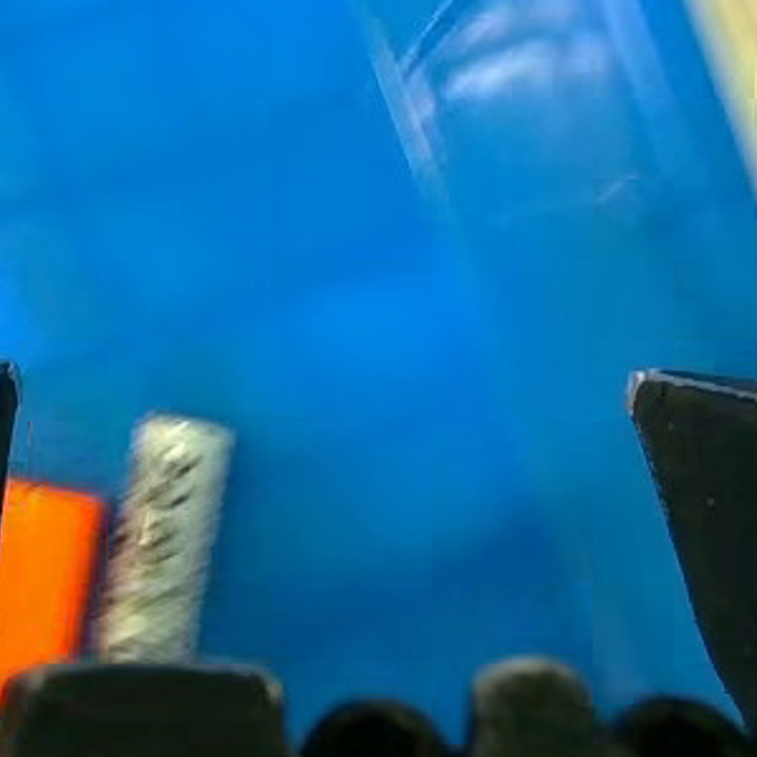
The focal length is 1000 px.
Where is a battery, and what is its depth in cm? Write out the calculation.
Pixel: (165, 533)
Opposite edges: (111, 533), (210, 552)
Apparent size = √((210 − 111)² + (552 − 533)²) = 101 px
Physical size ≈ 1.4 cm
Distance from the camera = focal length × physical size ÷ apparent size = 1000 × 1.4 ÷ 101 = 13.9 cm
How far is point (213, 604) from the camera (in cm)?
14.0
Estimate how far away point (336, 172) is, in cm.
15.1
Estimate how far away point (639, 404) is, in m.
0.107
